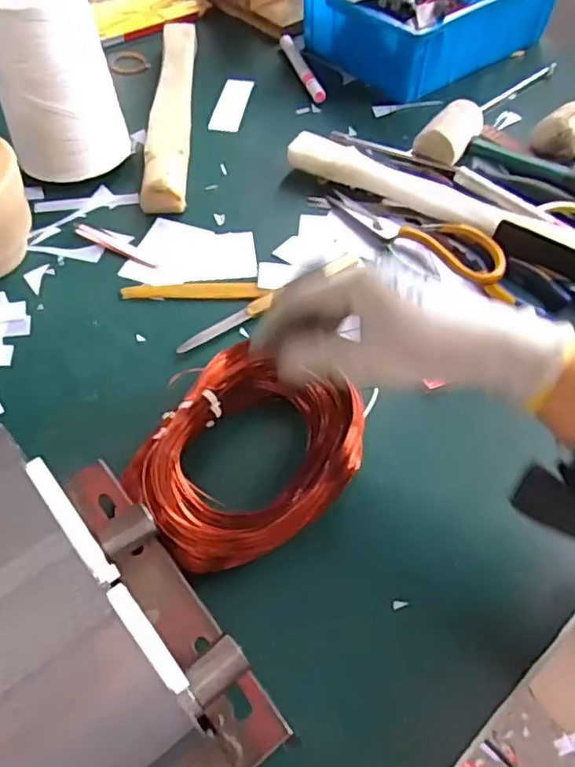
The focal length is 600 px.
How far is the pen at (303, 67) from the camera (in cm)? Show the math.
Edge pixels: (281, 36), (323, 102)
Actual size across the view ≈ 9.6 cm
Apparent size = √((323 - 281)² + (102 - 36)²) = 78 px
Depth = focal length · actual size / apparent size = 600 · 9.6 / 78 = 73.8 cm
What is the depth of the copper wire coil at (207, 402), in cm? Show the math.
Edge pixels: (345, 380), (182, 570)
Actual size across the view ≈ 16.9 cm
Apparent size = √((345 - 182)² + (570 - 380)²) = 250 px
Depth = focal length · actual size / apparent size = 600 · 16.9 / 250 = 40.6 cm
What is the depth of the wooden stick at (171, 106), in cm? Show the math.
Edge pixels: (176, 22), (161, 214)
Actual size across the view ≈ 21.1 cm
Apparent size = √((176 - 161)² + (214 - 22)²) = 193 px
Depth = focal length · actual size / apparent size = 600 · 21.1 / 193 = 65.6 cm
